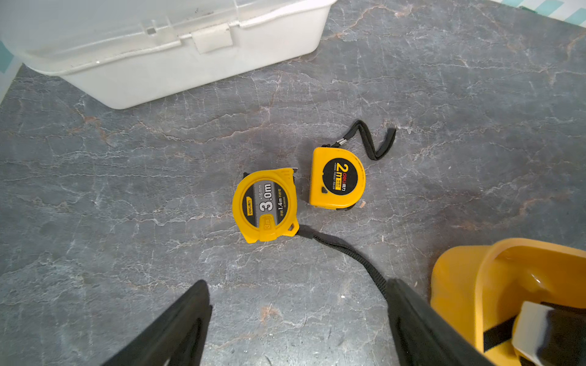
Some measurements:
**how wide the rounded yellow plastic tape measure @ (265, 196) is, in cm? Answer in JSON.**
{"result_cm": 5.7}

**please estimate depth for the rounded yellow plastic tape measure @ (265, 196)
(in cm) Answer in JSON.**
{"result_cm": 18.2}

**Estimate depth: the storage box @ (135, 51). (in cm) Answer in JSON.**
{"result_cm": 15.8}

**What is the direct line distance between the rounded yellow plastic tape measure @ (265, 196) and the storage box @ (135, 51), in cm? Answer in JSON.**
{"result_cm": 14.7}

